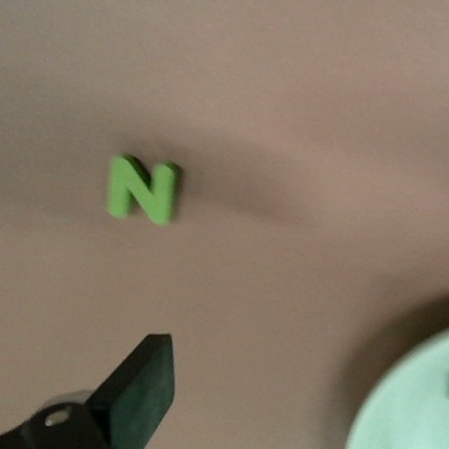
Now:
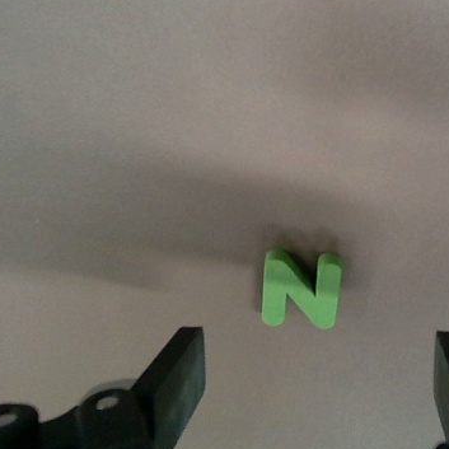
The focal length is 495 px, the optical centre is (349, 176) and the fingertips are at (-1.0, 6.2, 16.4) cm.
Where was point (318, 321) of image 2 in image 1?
[154, 217]
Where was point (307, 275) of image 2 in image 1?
[149, 179]
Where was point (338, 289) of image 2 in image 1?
[172, 191]
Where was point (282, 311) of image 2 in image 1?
[124, 205]
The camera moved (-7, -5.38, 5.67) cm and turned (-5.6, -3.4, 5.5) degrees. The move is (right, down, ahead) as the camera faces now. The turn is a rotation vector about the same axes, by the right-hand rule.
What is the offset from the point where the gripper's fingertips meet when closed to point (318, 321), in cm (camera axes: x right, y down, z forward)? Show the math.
In image 1: (154, 217)
Lens distortion: small
With the camera's turn undone = (154, 217) rotated by (5.6, 3.4, -5.5) degrees = (190, 185)
Shift in y = 185 - 321 = -136 px
Pixels from centre = 185 - 176 = 9 px
Depth = (focal length × move down - pixels from centre × move ahead) / shift = (495 × (-5.38) - 9 × 5.67) / (-136) = (-2663.1 - 51.03) / (-136) = -2714.13 / (-136) = 20.0 cm
Right of the camera = (x - centre x) × depth / focal length = (318 - 349) × 20.0 / 495 = -1.3 cm
Down from the camera = (y - centre y) × depth / focal length = (321 - 176) × 20.0 / 495 = 5.9 cm
From the fingertips = (right, down, depth) - fingertips = (-1.3, 5.9, 20.0) - (-1.0, 6.2, 16.4) = (-0.3, -0.3, 3.6) cm
Between the fingers? no
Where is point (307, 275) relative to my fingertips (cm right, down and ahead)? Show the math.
In image 1: (149, 179)
Lens distortion: small
With the camera's turn undone = (149, 179) rotated by (5.6, 3.4, -5.5) degrees = (181, 148)
Shift in y = 148 - 275 = -127 px
Pixels from centre = 148 - 176 = -28 px
Depth = (focal length × move down - pixels from centre × move ahead) / shift = (495 × (-5.38) - (-28) × 5.67) / (-127) = (-2663.1 - (-158.76)) / (-127) = -2504.34 / (-127) = 19.7 cm
Right of the camera = (x - centre x) × depth / focal length = (307 - 349) × 19.7 / 495 = -1.7 cm
Down from the camera = (y - centre y) × depth / focal length = (275 - 176) × 19.7 / 495 = 3.9 cm
From the fingertips = (right, down, depth) - fingertips = (-1.7, 3.9, 19.7) - (-1.0, 6.2, 16.4) = (-0.7, -2.3, 3.3) cm
Between the fingers? no
